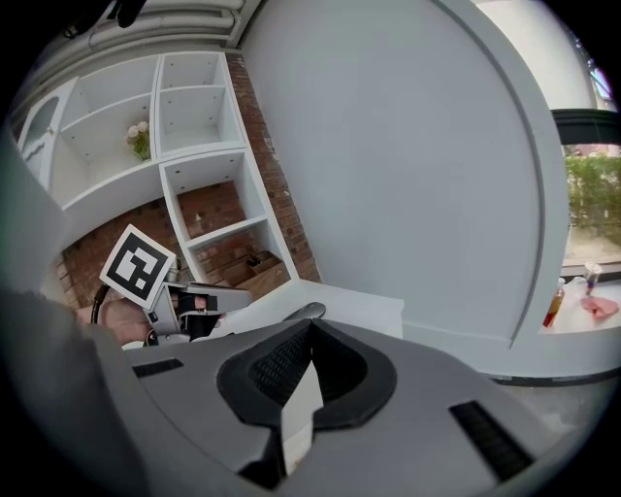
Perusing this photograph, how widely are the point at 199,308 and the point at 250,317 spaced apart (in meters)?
0.253

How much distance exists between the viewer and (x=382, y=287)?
65.5 centimetres

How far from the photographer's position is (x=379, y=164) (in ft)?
1.490

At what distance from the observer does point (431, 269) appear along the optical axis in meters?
0.454

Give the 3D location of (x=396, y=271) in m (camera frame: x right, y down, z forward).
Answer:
(0.359, 0.101, 0.571)

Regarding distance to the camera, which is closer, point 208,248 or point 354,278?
point 208,248

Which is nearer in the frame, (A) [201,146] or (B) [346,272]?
(A) [201,146]

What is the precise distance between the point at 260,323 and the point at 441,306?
66.5cm

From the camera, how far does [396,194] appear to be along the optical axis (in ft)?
1.505

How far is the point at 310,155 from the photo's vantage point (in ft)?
2.151

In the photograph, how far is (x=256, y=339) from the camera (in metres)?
0.073

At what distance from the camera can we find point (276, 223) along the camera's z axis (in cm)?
48.6

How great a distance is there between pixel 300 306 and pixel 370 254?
42.7cm

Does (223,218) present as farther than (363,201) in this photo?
Yes

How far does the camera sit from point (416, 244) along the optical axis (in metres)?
0.468

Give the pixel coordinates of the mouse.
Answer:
(303, 312)

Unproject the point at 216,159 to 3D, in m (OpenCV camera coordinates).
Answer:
(-0.314, -0.290, 0.390)

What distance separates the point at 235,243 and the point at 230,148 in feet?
1.430
